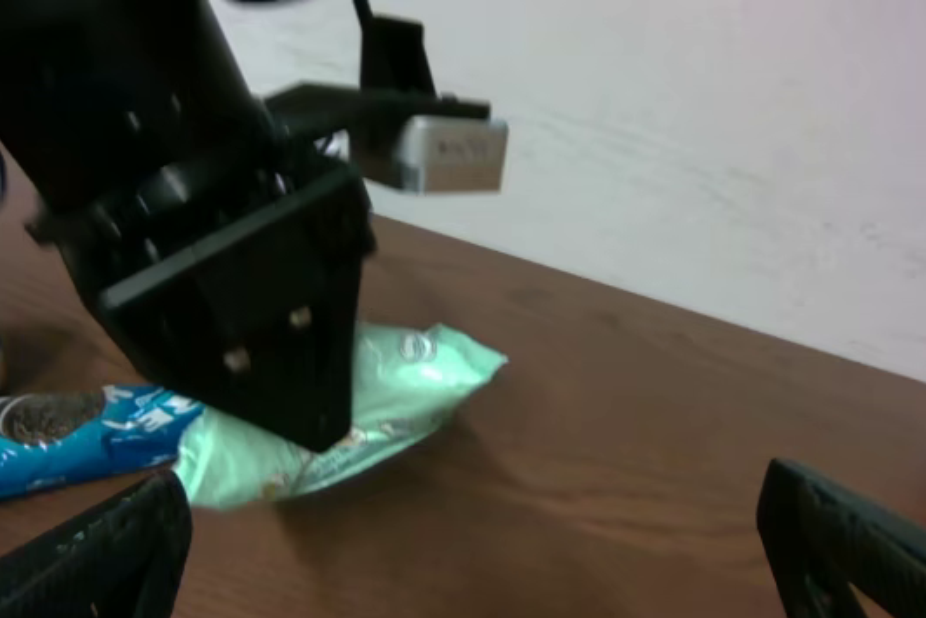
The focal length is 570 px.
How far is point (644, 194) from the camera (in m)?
0.57
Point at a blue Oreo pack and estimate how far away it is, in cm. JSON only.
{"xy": [0, 446], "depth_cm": 24.2}
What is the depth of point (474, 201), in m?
0.60
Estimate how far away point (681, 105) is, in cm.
52.4
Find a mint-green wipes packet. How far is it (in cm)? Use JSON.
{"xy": [244, 472], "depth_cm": 18.1}
